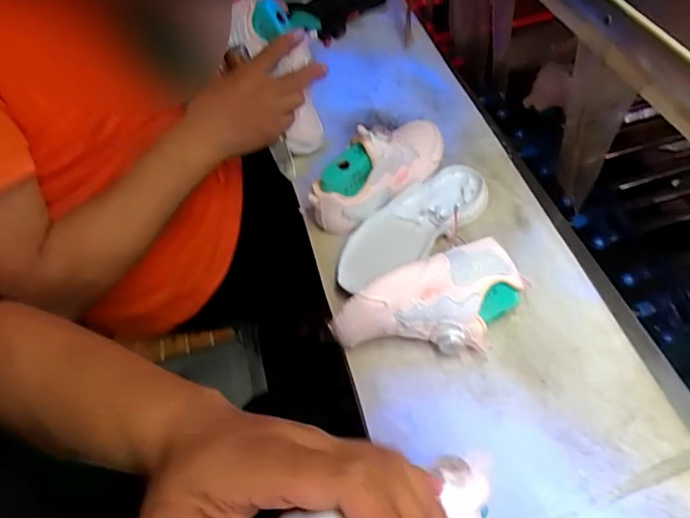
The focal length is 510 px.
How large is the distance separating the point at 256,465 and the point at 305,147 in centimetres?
47.7

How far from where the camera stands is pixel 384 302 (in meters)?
0.452

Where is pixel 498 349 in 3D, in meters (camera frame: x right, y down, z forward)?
(0.152, 0.088, 0.485)

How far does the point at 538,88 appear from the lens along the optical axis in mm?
712

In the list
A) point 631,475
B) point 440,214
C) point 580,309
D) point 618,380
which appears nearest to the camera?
point 631,475

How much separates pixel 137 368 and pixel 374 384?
0.672 ft

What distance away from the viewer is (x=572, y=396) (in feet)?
1.462

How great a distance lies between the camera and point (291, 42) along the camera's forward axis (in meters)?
0.578

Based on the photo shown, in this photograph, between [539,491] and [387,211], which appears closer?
[539,491]

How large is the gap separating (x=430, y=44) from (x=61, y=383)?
2.340 feet

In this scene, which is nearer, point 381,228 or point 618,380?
point 618,380

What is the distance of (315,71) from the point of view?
0.594 meters

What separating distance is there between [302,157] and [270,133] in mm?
89

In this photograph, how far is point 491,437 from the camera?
44.0cm

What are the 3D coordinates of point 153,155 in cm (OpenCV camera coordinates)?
(-18.4, -10.3, 52.3)

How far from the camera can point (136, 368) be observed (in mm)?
371

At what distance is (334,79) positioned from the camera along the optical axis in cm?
74.2

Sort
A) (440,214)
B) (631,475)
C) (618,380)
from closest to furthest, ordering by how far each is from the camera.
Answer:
1. (631,475)
2. (618,380)
3. (440,214)

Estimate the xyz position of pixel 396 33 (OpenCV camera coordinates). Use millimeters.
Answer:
(91, -386, 838)

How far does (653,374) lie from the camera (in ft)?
1.510

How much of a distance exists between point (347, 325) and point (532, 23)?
0.720m

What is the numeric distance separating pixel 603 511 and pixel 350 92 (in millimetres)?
591

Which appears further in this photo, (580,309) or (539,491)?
(580,309)
